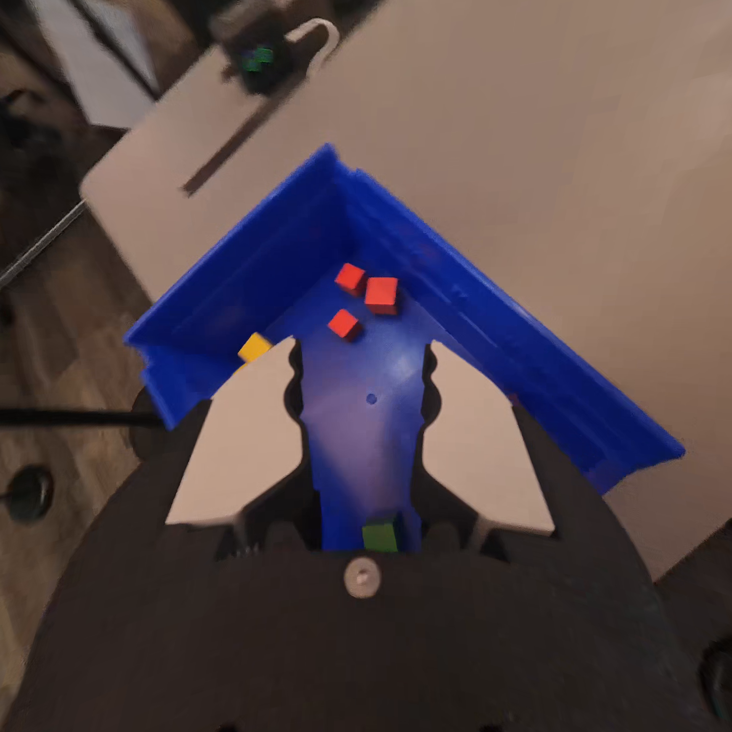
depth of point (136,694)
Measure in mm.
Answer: It's about 38 millimeters away.
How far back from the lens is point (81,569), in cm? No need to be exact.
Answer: Roughly 5 centimeters from the viewpoint.
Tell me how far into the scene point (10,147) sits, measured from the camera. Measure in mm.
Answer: The depth is 1608 millimeters.
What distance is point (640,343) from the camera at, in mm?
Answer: 240 millimeters, roughly.
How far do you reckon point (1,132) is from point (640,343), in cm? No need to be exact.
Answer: Approximately 265 centimeters.
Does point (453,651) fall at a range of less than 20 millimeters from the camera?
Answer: No.
